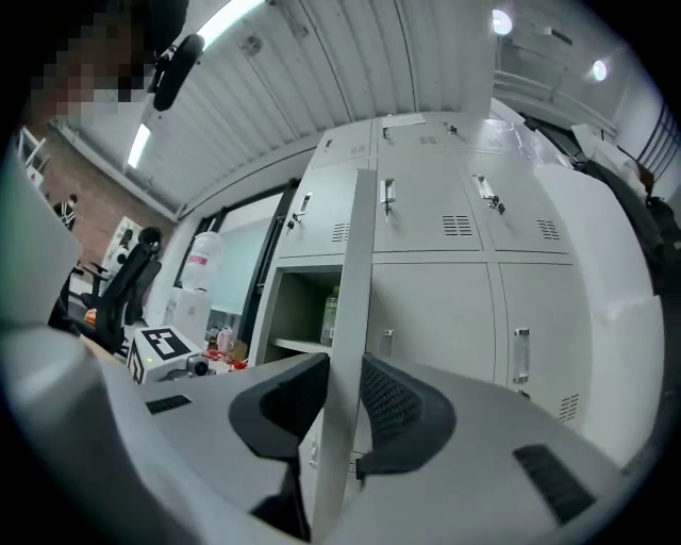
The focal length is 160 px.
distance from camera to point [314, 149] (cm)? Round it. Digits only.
170

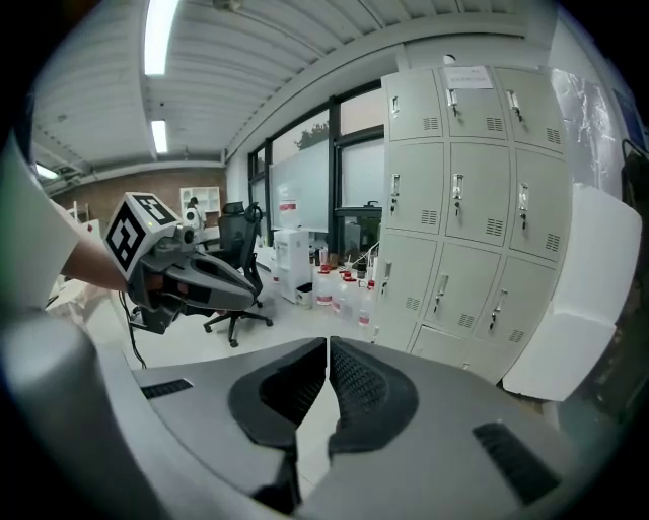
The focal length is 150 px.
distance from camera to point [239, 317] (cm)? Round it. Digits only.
155

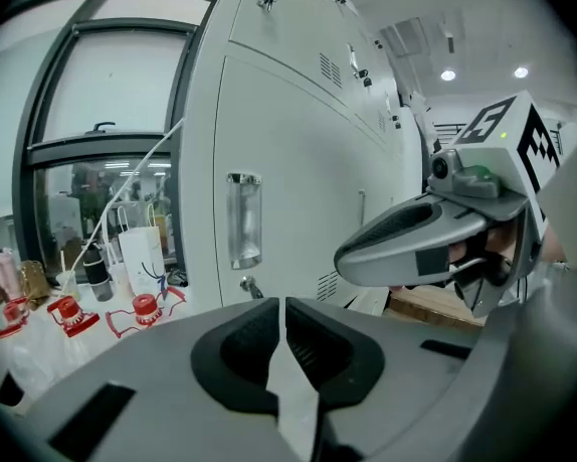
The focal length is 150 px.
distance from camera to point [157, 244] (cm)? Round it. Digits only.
51

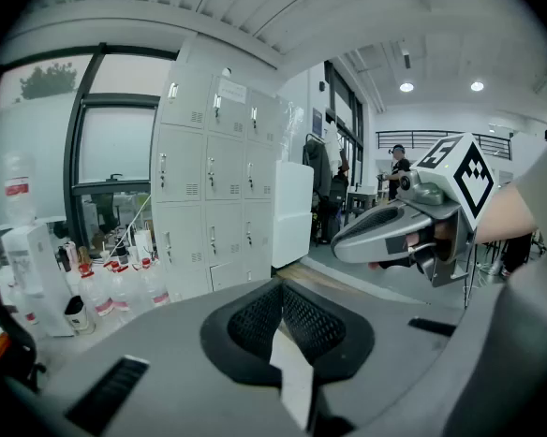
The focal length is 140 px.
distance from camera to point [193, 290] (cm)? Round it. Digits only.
97

